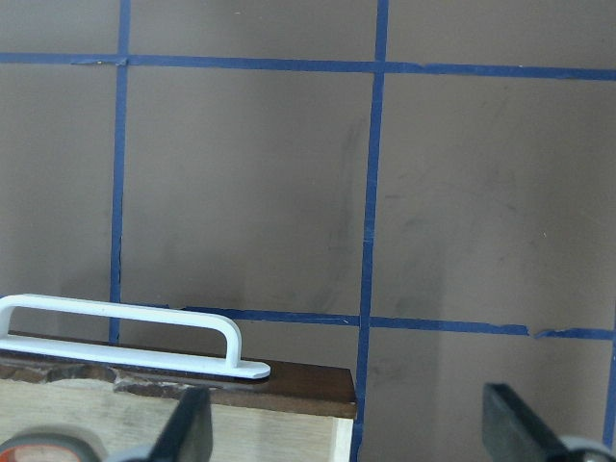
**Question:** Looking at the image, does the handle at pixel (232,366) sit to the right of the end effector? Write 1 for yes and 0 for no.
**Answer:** 0

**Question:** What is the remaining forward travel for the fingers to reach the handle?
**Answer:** The handle lies ahead of the gripper tips, along the gripper axis, by 118 millimeters.

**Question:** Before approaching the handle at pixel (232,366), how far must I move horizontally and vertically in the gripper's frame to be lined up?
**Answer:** The alignment correction needed for the handle at pixel (232,366) in the gripper frame is 62 millimeters to the left and 39 millimeters down.

